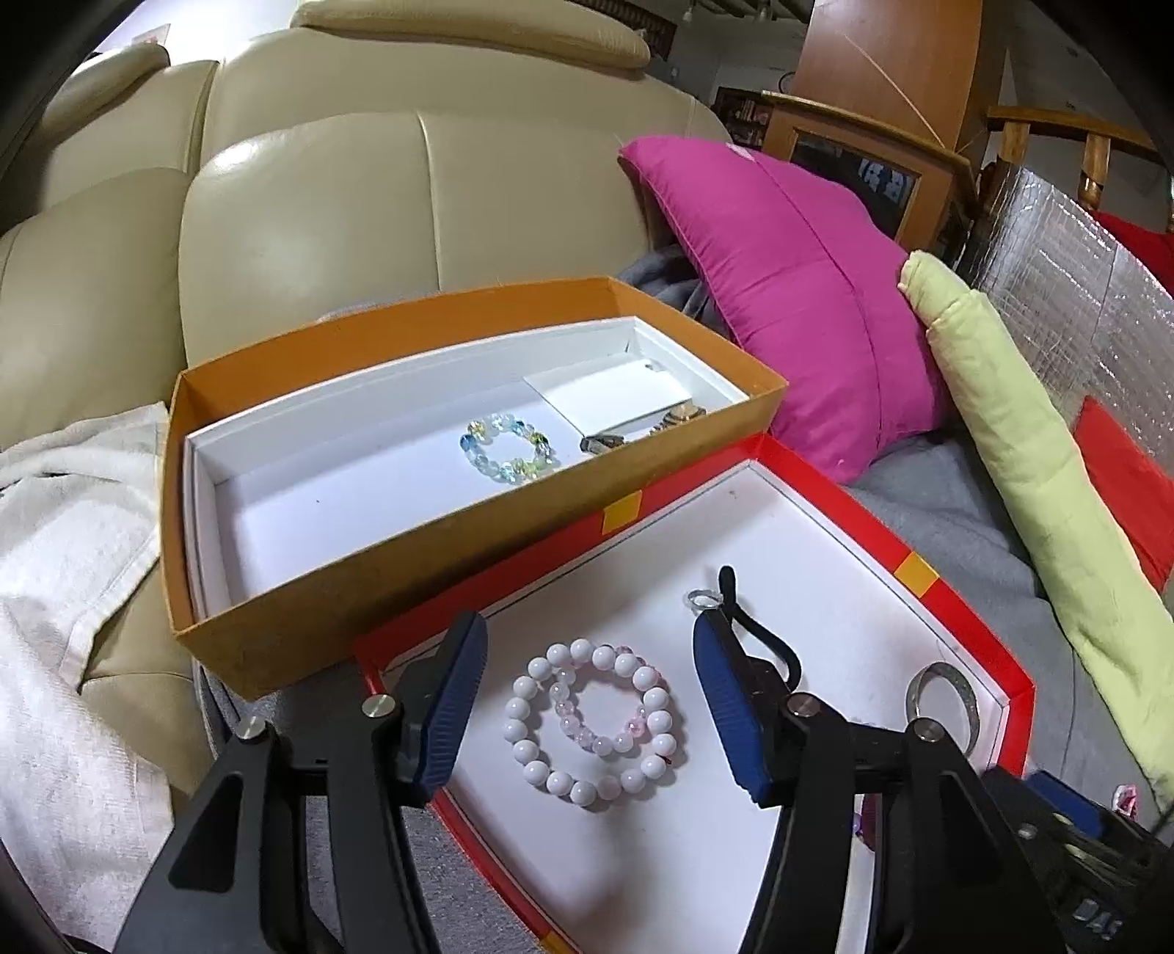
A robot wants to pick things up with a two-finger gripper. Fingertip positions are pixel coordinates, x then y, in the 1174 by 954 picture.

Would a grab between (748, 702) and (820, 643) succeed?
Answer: Yes

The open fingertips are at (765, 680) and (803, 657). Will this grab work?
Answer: Yes

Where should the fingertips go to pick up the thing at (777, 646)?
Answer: [[760, 671], [800, 652]]

